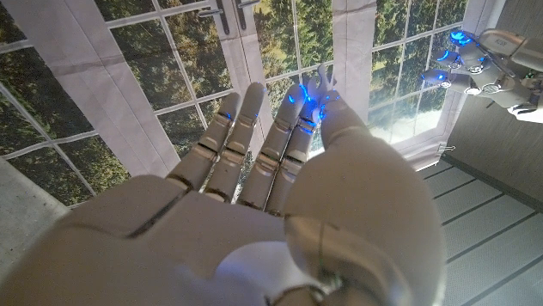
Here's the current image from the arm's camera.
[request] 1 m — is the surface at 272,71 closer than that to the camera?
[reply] yep
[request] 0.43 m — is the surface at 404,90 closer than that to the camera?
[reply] nope
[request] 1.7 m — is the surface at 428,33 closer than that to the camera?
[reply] yep
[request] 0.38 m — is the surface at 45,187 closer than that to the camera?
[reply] nope
